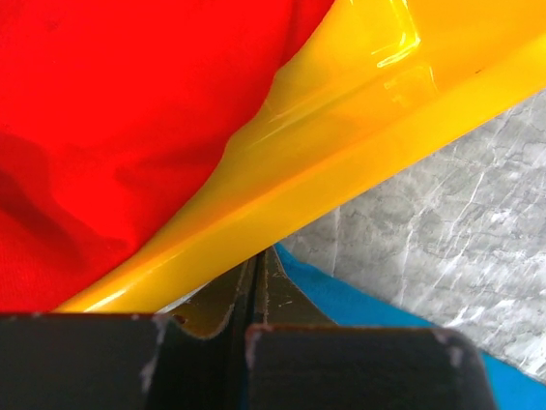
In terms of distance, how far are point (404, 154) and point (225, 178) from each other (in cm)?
5.9

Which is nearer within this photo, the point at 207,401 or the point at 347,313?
the point at 207,401

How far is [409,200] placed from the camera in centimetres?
15.9

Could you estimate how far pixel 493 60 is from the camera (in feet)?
0.286

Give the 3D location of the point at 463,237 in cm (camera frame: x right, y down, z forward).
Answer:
(8.4, 1.4, 16.6)

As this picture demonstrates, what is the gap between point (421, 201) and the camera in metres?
0.159

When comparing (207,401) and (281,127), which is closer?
(207,401)

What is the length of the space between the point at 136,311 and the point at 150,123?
0.164ft

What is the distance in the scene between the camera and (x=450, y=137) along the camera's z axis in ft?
0.288

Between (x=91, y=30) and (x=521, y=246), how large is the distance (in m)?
0.191

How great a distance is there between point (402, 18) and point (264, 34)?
64 millimetres

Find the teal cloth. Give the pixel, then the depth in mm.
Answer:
(373, 306), 166 mm

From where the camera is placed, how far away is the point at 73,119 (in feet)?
0.363

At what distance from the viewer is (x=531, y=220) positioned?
16.9 centimetres

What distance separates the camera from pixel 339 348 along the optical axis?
32mm

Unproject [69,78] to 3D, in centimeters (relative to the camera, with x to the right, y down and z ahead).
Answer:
(-5.9, -3.7, 11.0)

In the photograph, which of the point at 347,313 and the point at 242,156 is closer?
the point at 242,156

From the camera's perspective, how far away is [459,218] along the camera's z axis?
0.537ft
